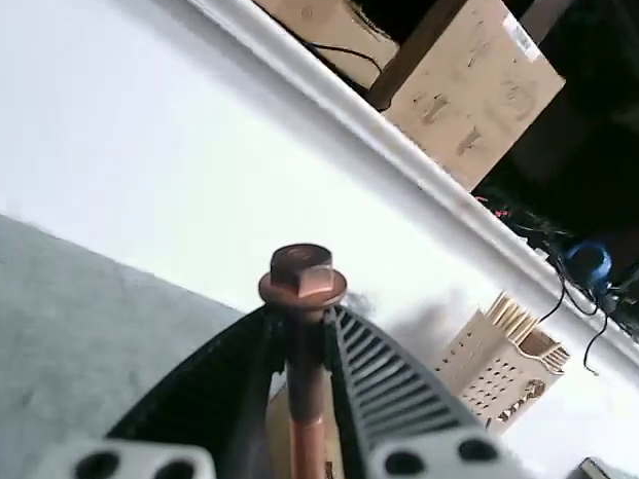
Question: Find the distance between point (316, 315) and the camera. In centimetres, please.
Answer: 13 centimetres

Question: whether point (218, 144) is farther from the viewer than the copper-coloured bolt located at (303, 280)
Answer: yes

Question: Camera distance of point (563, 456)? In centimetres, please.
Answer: 106 centimetres

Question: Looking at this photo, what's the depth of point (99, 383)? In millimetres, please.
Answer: 305 millimetres

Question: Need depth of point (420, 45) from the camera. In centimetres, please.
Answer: 55 centimetres

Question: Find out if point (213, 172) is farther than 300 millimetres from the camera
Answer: yes

